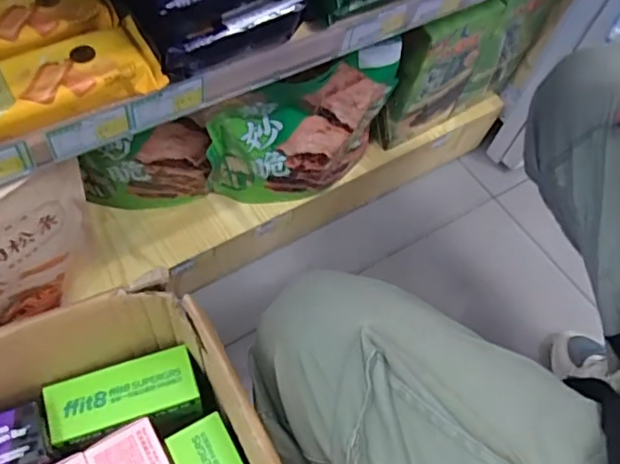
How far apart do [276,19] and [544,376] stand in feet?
1.29

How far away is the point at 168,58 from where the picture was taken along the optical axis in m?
0.49

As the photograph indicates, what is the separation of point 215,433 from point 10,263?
274 mm

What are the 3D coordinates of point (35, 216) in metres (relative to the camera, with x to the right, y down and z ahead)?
(-0.278, -0.016, 0.572)

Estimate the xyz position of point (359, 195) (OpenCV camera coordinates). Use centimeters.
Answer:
(7.9, -6.2, 98.3)

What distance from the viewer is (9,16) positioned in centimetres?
48.5

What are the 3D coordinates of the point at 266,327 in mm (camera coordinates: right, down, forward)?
(-42, 88, 545)

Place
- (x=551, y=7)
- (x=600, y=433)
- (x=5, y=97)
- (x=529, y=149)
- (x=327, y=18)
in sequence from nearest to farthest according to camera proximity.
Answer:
1. (x=5, y=97)
2. (x=600, y=433)
3. (x=327, y=18)
4. (x=529, y=149)
5. (x=551, y=7)

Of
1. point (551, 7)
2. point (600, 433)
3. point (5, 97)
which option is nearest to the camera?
point (5, 97)

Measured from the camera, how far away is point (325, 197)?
35.60 inches

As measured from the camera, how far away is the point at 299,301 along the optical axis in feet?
1.79

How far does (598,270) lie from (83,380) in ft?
1.71

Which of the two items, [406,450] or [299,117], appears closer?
[406,450]

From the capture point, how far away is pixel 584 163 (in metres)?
0.61

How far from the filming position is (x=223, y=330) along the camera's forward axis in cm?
104.5

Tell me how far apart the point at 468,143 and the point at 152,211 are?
589 millimetres

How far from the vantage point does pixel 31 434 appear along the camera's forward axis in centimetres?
49.9

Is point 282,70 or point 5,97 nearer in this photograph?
point 5,97

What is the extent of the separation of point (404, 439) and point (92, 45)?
0.41m

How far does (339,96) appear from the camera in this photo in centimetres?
75.6

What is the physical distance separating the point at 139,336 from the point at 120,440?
0.09m

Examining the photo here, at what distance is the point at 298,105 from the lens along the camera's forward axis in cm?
74.8

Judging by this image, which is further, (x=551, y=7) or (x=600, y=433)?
(x=551, y=7)
